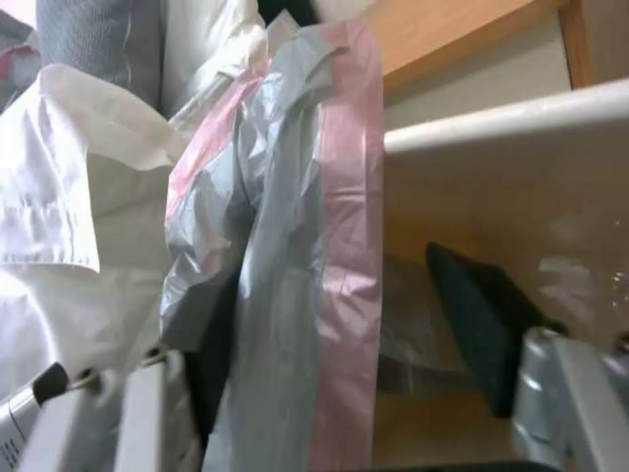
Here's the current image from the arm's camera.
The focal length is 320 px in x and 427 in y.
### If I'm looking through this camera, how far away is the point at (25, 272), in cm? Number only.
33.7

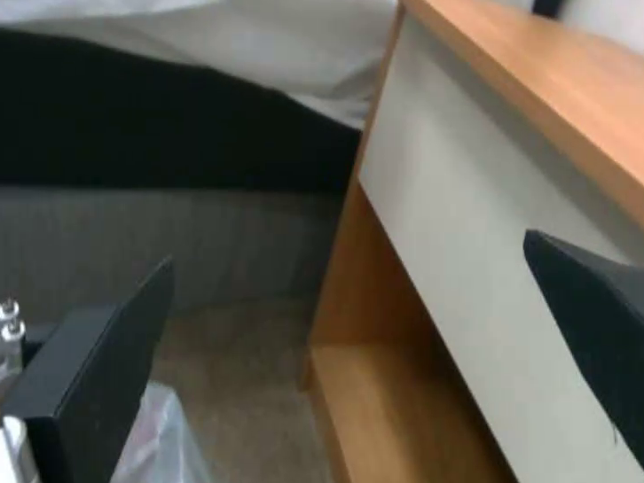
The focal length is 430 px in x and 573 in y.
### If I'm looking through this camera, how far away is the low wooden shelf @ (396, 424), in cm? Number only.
56.8

